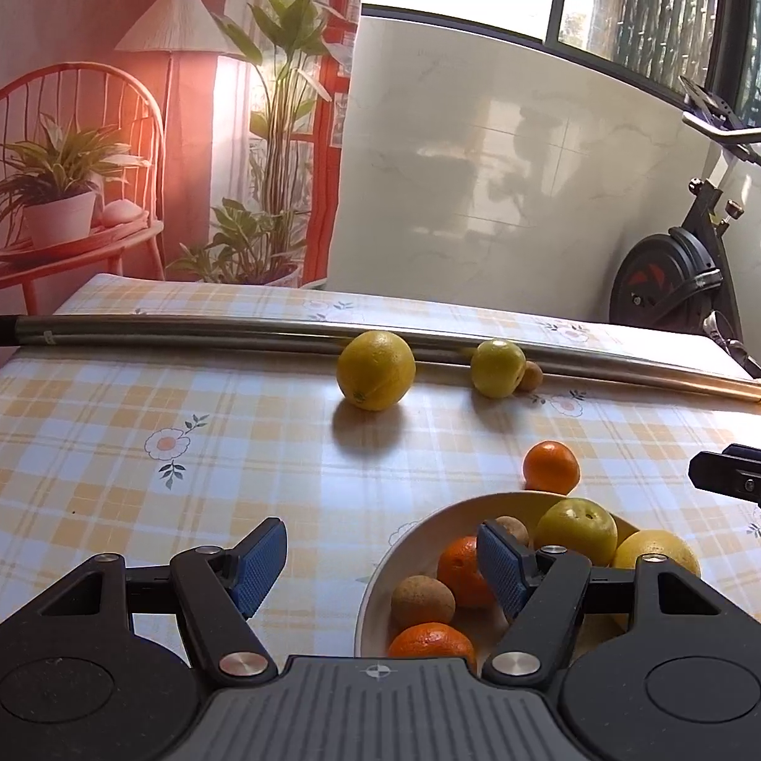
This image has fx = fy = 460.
### Lowering the maximum range of a depth filter until one of the orange seen at 458,562 or the lemon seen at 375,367 is dropped, which goes first? Format: JSON
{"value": "the lemon"}

### If this were one lens of a stereo pair, which would show the smaller disparity between left and right images: the lemon or the orange seen at 458,562? Format: JSON
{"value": "the lemon"}

### If a waterline drawn on the image rose steadily from its bottom edge, which of the lemon or the orange seen at 458,562 would it reach first? Format: JSON
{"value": "the orange"}

